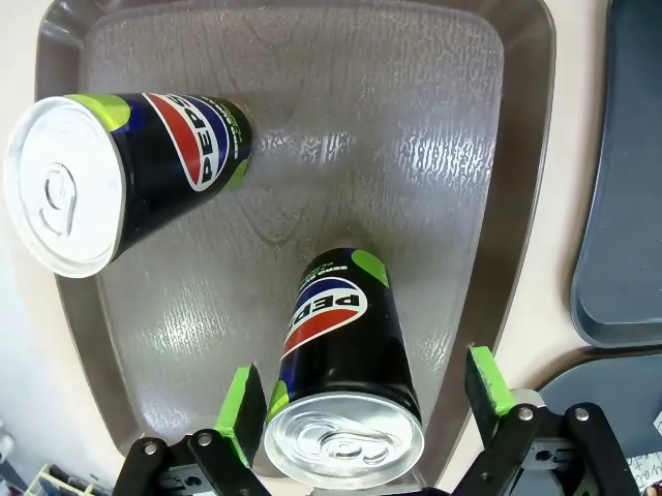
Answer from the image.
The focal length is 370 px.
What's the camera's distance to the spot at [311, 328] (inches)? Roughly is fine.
Close to 5 in.
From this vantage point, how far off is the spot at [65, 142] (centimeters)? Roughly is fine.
Depth: 8 cm.
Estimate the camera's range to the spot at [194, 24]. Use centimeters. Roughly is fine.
Somewhere near 16 cm.
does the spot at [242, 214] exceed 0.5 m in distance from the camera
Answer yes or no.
no
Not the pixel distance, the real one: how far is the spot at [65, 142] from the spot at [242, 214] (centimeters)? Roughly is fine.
I'd say 13 cm.
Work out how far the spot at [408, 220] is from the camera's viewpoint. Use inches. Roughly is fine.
It's 8 in away.
